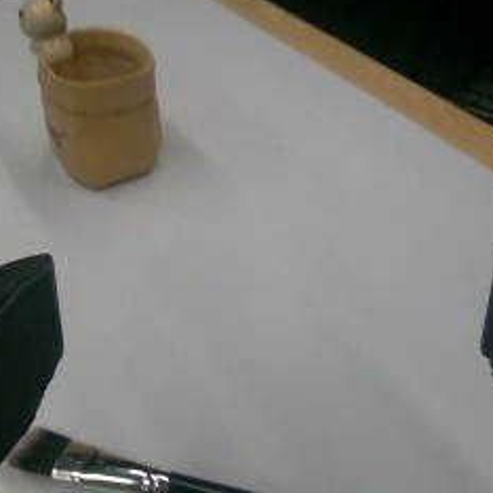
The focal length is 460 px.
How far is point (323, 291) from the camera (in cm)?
26.4
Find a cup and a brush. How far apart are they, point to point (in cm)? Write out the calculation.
Cup: at (100, 106), depth ≈ 26.2 cm
Brush: at (100, 468), depth ≈ 18.2 cm
Offset across the image ≈ 17.0 cm
Depth offset = 26.2 - 18.2 = 8.0 cm
Distance = sqrt(offset across the image^2 + depth offset^2) = sqrt(17.0^2 + 8.0^2) = 18.8 cm
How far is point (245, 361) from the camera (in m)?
0.229
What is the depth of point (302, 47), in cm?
53.1
